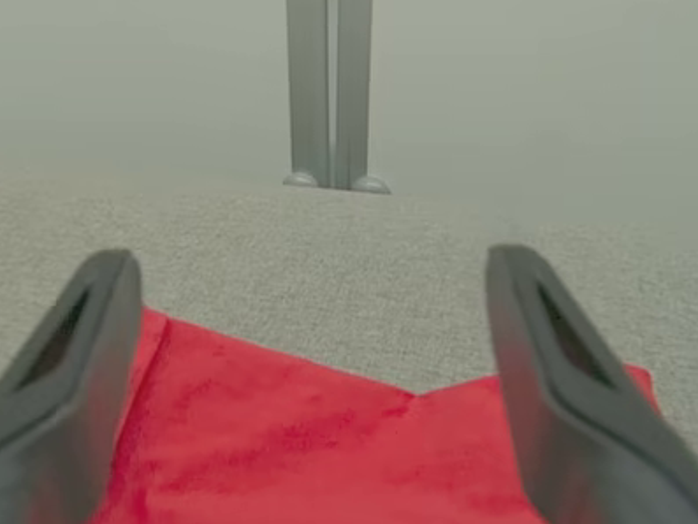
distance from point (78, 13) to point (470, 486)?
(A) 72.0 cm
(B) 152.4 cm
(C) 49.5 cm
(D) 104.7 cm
A
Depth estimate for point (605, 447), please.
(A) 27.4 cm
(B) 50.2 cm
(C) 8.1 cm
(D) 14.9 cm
C
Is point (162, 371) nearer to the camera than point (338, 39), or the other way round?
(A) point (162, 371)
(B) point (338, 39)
A
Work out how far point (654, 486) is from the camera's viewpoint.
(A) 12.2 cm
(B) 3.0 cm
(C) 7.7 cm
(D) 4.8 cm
C
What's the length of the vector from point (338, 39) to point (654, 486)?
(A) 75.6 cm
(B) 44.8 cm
A
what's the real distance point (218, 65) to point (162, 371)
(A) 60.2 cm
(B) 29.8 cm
A
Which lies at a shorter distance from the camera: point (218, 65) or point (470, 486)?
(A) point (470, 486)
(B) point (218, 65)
A
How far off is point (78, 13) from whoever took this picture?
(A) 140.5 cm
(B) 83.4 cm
B
